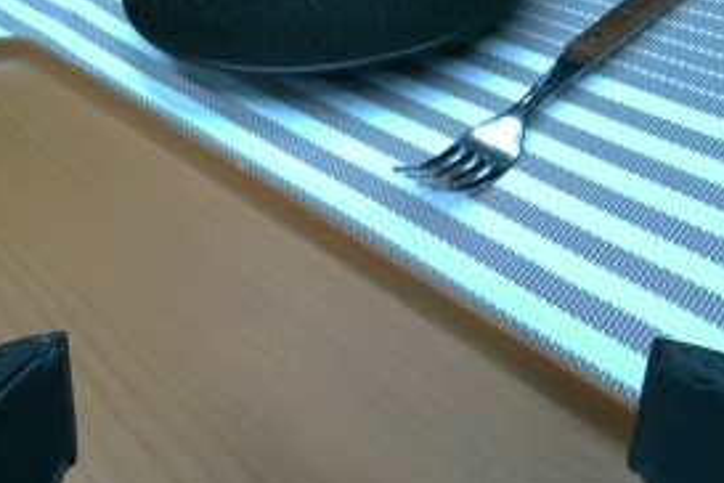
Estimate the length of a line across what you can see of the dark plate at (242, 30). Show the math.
Physical size ≈ 15.3 cm
Edge pixels: (139, 30), (486, 30)
Size in pixels = 486 - 139 = 347 px
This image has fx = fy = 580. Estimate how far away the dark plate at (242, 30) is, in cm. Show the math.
Distance from the camera = focal length × physical size / size in pixels = 580 × 15.3 / 347 = 25.6 cm
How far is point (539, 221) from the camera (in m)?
0.200
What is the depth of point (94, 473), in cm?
16.5
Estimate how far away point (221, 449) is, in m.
0.164
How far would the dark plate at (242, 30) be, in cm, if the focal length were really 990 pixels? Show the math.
Distance from the camera = focal length × physical size / size in pixels = 990 × 15.3 / 347 = 43.7 cm
